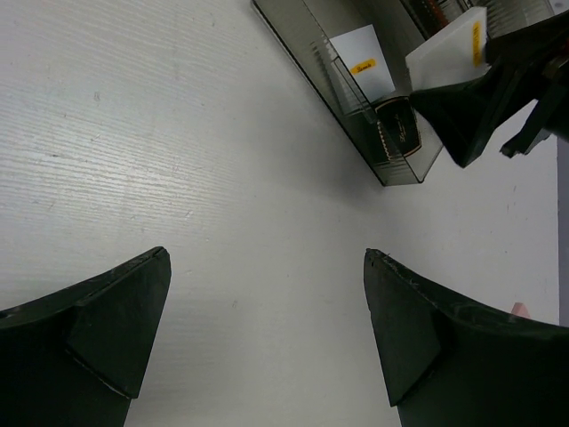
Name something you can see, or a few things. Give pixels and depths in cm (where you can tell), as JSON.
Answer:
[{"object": "black compact", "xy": [397, 134]}, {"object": "pulled-out drawer", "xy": [348, 123], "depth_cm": 35.8}, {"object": "table", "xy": [179, 134], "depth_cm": 27.7}]

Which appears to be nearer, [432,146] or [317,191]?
[317,191]

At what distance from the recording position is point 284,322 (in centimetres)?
31.8

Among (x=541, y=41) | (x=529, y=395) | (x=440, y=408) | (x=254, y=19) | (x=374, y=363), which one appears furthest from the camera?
(x=374, y=363)

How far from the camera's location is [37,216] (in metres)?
0.23

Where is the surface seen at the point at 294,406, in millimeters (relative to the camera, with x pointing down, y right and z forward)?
(175, 16, 319)

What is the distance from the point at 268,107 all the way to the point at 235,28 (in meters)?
0.07

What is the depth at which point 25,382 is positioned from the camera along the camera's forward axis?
66mm

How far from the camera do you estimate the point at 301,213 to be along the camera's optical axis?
1.103 ft

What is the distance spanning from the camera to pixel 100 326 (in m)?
0.09

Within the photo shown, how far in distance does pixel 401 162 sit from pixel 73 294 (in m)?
0.33

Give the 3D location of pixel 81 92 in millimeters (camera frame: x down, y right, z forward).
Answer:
(-87, -138, 242)

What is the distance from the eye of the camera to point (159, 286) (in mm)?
138

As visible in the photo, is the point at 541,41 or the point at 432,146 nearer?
the point at 541,41

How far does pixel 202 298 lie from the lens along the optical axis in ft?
0.92

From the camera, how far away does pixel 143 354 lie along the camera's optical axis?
12.2 centimetres

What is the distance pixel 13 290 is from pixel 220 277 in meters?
0.14

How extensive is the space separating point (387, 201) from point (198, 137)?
0.23 m
